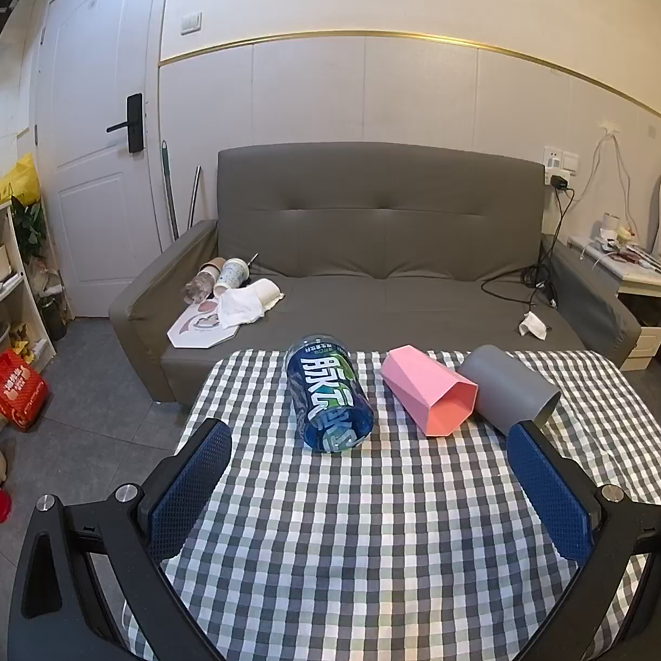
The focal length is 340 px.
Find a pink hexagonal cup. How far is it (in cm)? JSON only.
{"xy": [428, 398], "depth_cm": 29.3}
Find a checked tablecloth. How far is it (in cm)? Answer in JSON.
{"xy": [382, 526], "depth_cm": 24.0}
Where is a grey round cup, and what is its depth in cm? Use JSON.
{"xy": [509, 390], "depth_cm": 29.9}
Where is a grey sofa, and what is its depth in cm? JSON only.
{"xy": [382, 259], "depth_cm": 110.6}
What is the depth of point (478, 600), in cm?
17.8
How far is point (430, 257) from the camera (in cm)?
110.2
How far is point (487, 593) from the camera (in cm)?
18.2
